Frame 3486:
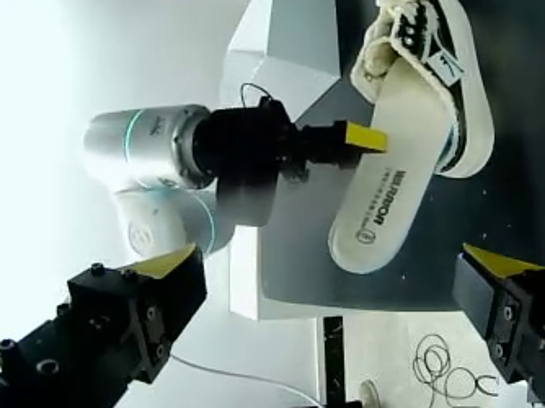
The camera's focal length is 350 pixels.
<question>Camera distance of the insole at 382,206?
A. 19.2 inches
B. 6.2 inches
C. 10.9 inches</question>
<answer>C. 10.9 inches</answer>
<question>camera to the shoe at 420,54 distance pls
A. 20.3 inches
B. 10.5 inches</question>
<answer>B. 10.5 inches</answer>
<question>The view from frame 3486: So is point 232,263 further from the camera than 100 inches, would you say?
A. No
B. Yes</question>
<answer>A. No</answer>
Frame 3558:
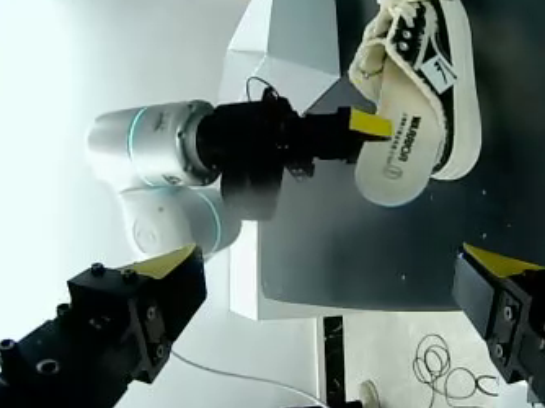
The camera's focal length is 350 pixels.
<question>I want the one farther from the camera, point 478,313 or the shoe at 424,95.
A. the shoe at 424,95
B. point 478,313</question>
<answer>A. the shoe at 424,95</answer>
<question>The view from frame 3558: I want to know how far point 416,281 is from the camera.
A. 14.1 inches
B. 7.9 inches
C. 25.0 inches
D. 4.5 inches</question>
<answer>A. 14.1 inches</answer>
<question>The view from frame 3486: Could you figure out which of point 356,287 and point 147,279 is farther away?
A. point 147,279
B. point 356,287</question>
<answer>B. point 356,287</answer>
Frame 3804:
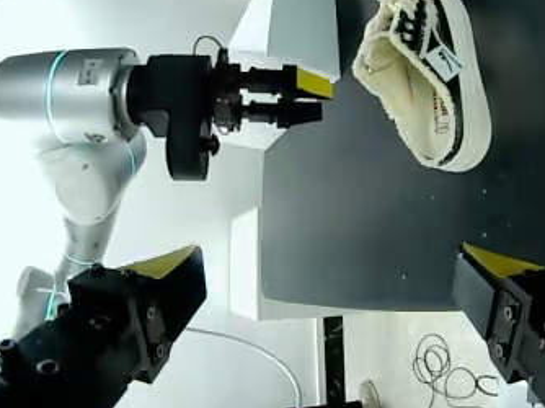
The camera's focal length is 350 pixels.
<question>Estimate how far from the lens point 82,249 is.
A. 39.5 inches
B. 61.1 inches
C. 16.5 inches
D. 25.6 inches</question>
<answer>C. 16.5 inches</answer>
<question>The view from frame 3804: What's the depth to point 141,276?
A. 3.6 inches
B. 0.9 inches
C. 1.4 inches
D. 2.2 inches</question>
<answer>A. 3.6 inches</answer>
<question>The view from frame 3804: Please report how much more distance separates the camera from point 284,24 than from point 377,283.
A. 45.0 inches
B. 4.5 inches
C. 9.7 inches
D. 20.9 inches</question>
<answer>B. 4.5 inches</answer>
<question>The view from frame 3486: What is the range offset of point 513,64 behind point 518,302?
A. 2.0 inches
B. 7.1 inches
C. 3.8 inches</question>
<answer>B. 7.1 inches</answer>
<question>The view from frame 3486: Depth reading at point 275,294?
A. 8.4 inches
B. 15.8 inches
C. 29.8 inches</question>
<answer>C. 29.8 inches</answer>
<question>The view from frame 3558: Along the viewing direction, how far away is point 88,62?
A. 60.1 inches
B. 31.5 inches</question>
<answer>A. 60.1 inches</answer>
